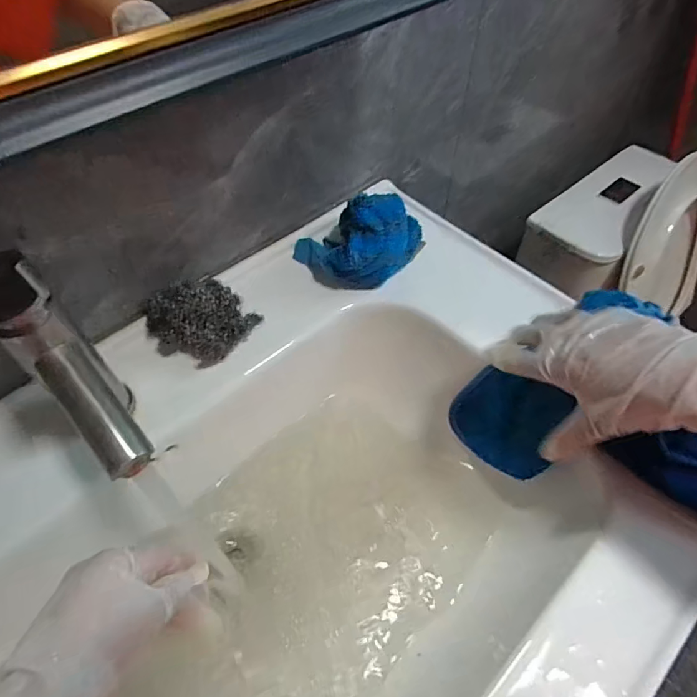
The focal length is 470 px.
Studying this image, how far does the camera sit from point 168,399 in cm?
45.4

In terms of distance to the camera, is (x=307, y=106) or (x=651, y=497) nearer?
(x=651, y=497)

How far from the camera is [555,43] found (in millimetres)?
710

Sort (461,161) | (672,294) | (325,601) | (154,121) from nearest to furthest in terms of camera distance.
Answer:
1. (154,121)
2. (325,601)
3. (461,161)
4. (672,294)

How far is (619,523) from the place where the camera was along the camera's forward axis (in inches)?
14.36

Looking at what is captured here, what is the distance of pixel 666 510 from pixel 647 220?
1.974ft

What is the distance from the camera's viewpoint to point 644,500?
36.8 centimetres

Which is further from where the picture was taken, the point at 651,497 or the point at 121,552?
the point at 651,497

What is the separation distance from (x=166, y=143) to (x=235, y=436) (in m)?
0.28

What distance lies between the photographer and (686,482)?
36.0 cm

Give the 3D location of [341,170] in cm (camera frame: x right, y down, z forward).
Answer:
(-0.8, -20.7, 54.8)

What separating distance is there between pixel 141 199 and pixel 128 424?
7.83 inches

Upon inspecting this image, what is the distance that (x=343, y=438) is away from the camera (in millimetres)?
524

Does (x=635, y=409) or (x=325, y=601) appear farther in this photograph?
(x=325, y=601)

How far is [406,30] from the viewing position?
47.0 cm

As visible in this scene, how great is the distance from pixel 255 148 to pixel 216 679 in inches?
18.48

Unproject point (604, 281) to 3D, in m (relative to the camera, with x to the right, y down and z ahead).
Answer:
(0.445, -0.117, 0.818)

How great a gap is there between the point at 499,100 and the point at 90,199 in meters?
0.59

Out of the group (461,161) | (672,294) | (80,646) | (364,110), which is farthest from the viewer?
(672,294)

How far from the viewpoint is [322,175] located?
53.0cm

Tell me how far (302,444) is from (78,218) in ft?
0.99

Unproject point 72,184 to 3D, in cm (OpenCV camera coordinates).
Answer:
(-20.3, -12.0, 34.5)

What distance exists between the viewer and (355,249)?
1.520ft
